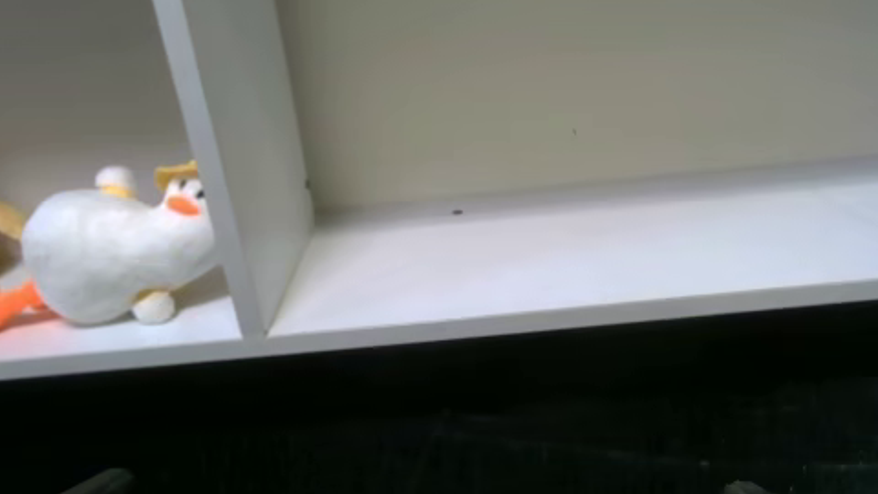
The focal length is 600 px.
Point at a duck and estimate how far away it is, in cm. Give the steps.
Location: (112, 249)
Opposite edges: (71, 191), (84, 324)
Size in pixels = sqrt((84 - 71)^2 + (324 - 191)^2) = 134 px
Physical size: about 7.4 cm
Depth = focal length * physical size / size in pixels = 600 * 7.4 / 134 = 33.1 cm
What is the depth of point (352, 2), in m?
0.41
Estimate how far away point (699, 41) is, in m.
0.42
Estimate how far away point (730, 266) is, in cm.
33.2
